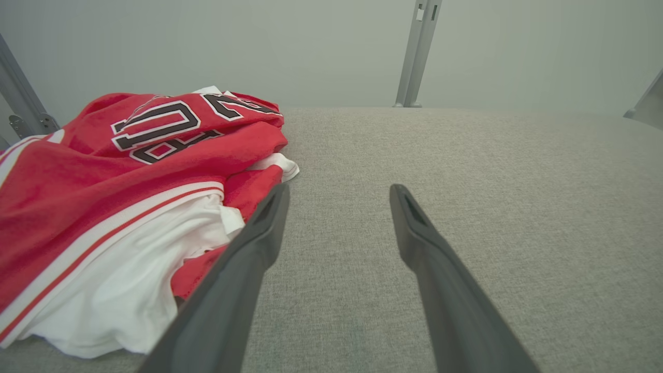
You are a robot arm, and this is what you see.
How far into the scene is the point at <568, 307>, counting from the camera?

I'd estimate 16.3 centimetres.

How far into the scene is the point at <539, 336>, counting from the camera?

I'd estimate 15.0 centimetres.

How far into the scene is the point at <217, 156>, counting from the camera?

I'd estimate 19.3 centimetres.

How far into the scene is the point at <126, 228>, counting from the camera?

I'd estimate 15.7 centimetres.

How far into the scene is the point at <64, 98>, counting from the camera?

I'd estimate 59.6 centimetres.

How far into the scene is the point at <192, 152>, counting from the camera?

I'd estimate 18.7 centimetres.

